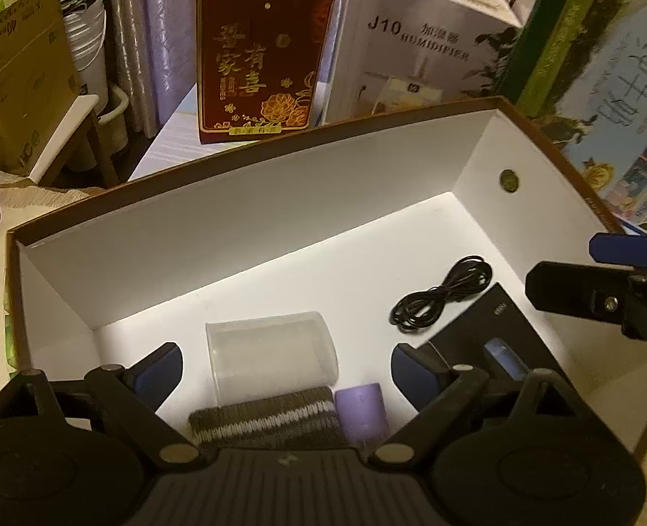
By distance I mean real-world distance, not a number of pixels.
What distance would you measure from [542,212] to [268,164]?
222 mm

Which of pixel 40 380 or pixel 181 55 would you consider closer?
pixel 40 380

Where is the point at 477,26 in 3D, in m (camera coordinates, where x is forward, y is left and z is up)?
(0.214, -0.119, 0.172)

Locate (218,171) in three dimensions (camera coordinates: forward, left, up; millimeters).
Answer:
(168, 50, 44)

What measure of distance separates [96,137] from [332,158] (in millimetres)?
1089

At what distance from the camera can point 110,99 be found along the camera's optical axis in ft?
3.639

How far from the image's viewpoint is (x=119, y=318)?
0.222 meters

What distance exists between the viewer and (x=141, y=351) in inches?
8.56

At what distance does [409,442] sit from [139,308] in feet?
0.701

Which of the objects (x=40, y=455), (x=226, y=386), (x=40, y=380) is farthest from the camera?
(x=226, y=386)

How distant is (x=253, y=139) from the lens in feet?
1.095

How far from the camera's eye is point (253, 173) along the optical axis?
0.182 meters

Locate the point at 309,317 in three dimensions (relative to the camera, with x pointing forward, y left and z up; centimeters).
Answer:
(23.4, 0.8, -3.5)

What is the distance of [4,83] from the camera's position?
49.6 cm

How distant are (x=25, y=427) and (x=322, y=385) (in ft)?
0.569

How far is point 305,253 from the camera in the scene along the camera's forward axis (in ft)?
0.915

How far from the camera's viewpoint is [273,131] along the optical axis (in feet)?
1.091

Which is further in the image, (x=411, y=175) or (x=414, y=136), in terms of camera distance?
(x=411, y=175)

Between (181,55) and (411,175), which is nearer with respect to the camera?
(411,175)

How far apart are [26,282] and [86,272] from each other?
44 millimetres

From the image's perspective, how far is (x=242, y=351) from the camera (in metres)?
0.202

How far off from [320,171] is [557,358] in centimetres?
25.5

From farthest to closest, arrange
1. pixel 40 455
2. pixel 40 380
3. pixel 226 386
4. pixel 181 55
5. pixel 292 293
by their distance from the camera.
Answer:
pixel 181 55, pixel 292 293, pixel 226 386, pixel 40 380, pixel 40 455
